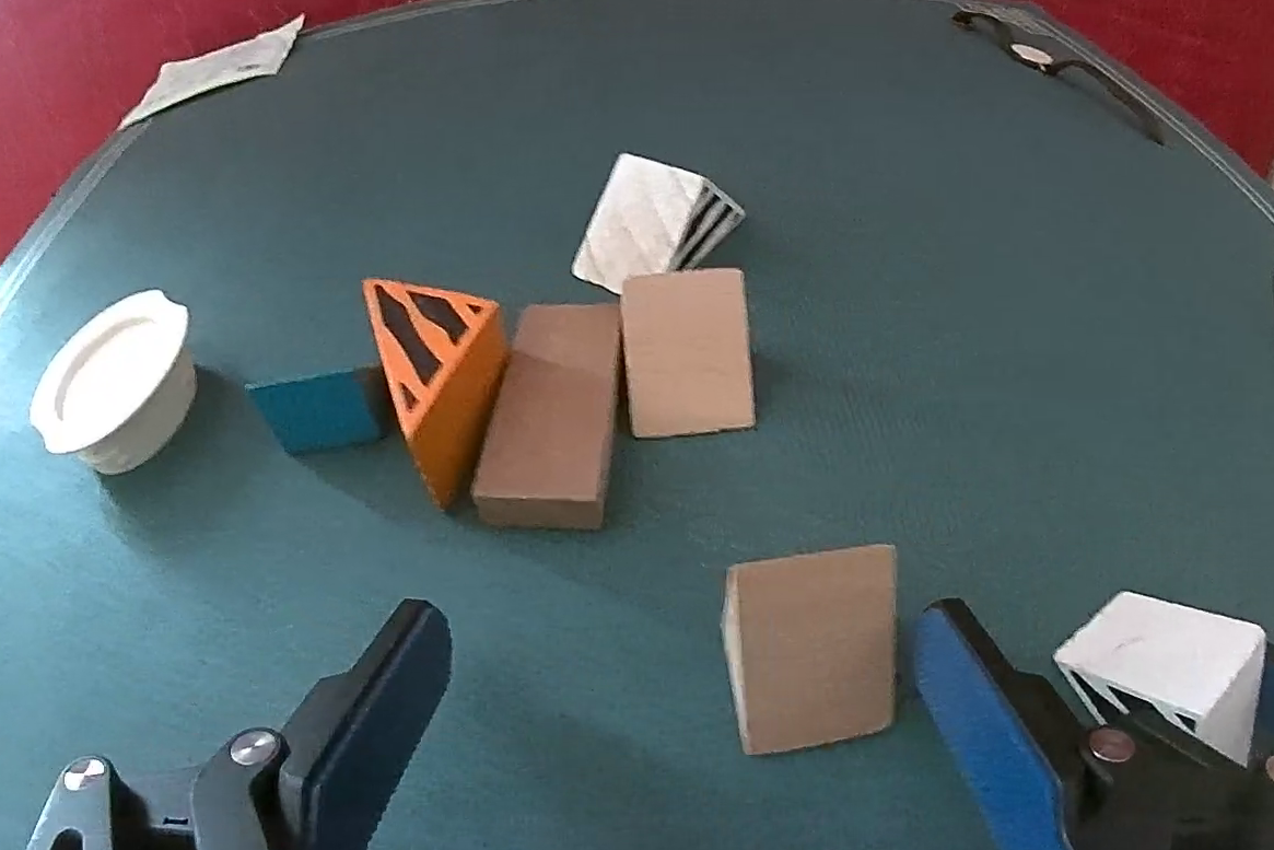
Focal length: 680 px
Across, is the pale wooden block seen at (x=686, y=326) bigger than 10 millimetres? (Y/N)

Y

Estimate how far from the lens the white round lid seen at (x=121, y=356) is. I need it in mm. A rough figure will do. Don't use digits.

one hundred fifty-two millimetres

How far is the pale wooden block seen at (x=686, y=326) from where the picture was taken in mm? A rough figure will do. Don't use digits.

one hundred fifty-eight millimetres

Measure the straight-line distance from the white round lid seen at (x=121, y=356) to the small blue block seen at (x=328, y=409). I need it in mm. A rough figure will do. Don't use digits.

eighty-nine millimetres

